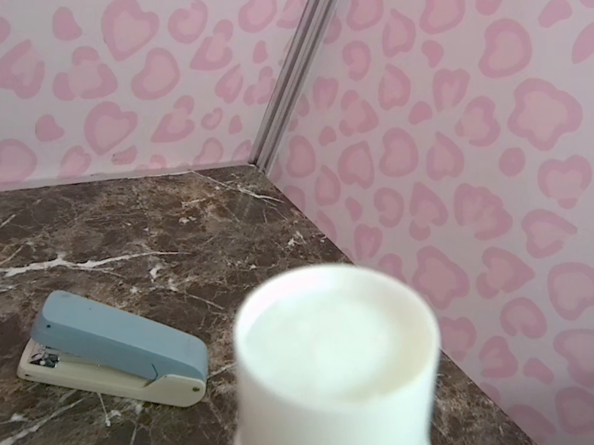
What width must the gripper clear to close on the stapler, in inches? Write numbers in words.
Three inches.

How long is the stapler, measured along its longest visible side, in inches? Write numbers in words.
Six inches.

What's the distance between the white glue stick at 336,337 and the stapler at 97,349, in inches? Write numbers in words.
Sixteen inches.

